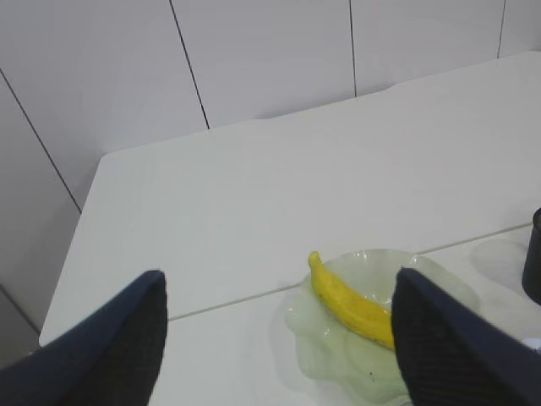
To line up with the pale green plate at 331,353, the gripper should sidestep right.
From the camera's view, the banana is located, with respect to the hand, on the right.
